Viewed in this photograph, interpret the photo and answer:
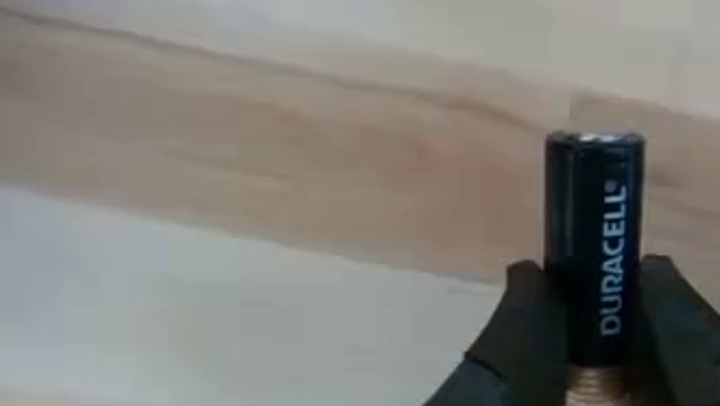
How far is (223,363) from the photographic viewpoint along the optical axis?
0.521 feet

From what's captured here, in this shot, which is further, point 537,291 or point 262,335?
point 262,335

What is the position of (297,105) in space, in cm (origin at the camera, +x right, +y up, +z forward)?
(-1.1, 1.9, 14.2)

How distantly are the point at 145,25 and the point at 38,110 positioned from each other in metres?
0.028

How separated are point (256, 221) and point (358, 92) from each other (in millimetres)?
34

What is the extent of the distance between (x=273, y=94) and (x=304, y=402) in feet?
0.218

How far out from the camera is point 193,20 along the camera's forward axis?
0.140 m

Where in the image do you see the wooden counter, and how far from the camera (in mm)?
[112,112], 147 mm

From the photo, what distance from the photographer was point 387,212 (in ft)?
0.475

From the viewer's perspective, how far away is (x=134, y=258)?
155 millimetres

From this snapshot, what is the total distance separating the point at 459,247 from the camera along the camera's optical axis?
0.474 ft

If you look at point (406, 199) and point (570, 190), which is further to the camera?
point (406, 199)

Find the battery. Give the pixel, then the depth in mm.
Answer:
[590,258], 90 mm

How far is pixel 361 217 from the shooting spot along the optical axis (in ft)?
0.478

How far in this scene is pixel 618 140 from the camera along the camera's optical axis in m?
0.088

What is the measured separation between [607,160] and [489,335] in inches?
1.08

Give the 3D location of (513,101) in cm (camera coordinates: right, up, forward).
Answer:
(3.0, 2.0, 13.5)

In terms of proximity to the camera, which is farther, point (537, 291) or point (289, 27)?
point (289, 27)

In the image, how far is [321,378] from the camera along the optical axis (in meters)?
0.157
